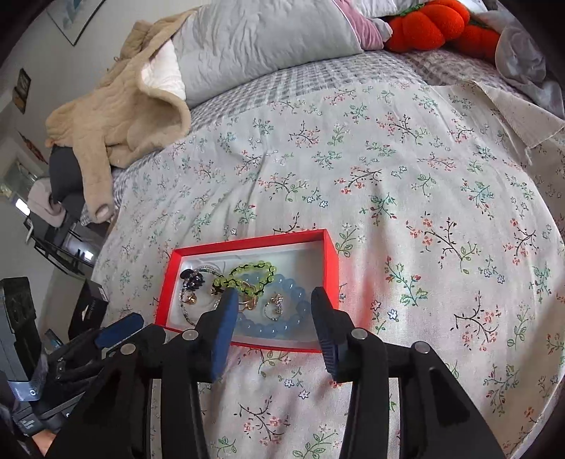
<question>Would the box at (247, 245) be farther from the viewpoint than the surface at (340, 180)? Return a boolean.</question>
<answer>false</answer>
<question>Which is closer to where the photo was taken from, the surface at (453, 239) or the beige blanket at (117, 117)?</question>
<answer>the surface at (453, 239)</answer>
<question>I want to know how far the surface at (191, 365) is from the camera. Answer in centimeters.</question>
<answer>roughly 6.3 centimeters</answer>
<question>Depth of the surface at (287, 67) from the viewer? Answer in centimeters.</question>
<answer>roughly 51.8 centimeters</answer>
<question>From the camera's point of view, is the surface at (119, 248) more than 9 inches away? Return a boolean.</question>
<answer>true</answer>
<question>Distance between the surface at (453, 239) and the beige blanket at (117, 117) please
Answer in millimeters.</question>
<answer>roughly 1203 millimeters</answer>
